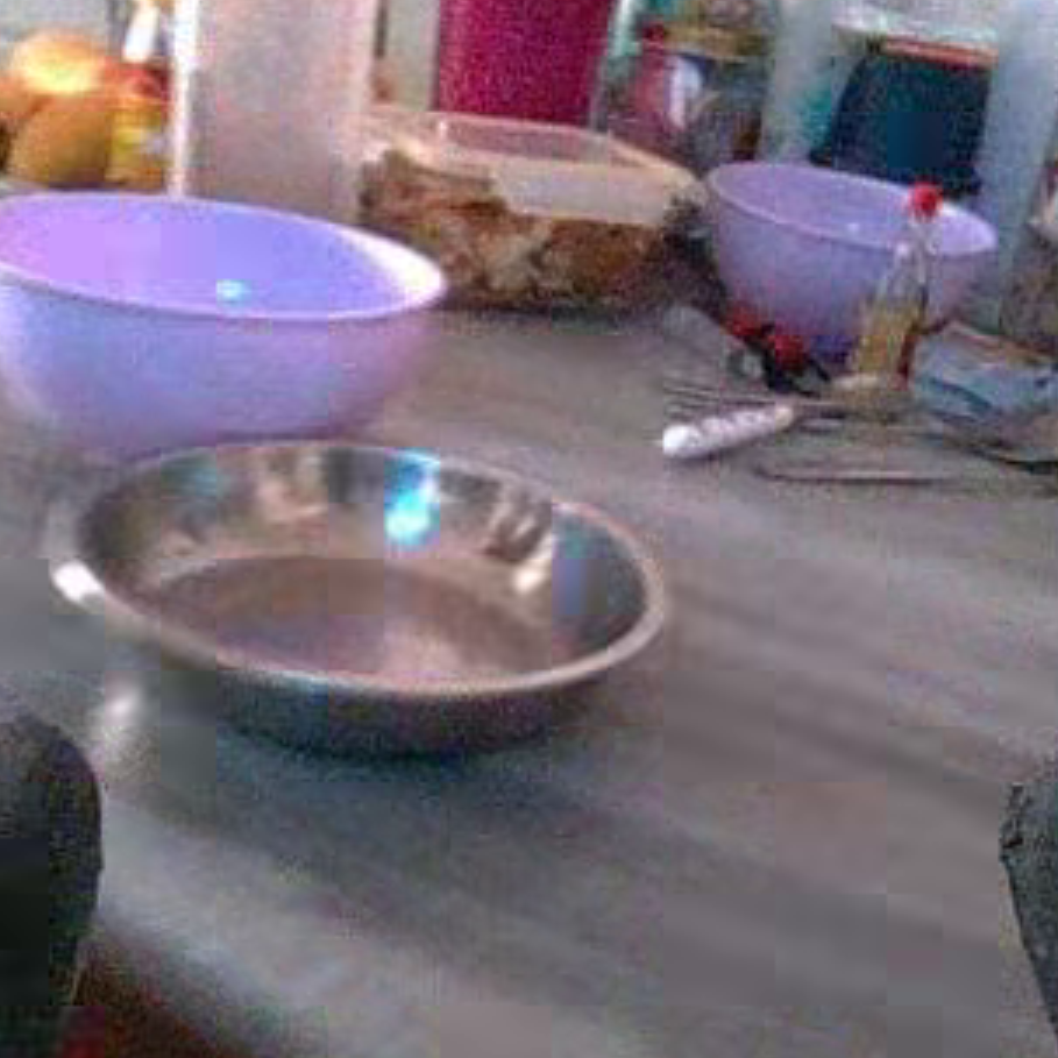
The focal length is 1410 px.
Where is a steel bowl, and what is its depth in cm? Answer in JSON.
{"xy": [354, 588], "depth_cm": 33.6}
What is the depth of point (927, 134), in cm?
72.3
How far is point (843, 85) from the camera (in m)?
0.76
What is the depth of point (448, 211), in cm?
62.2
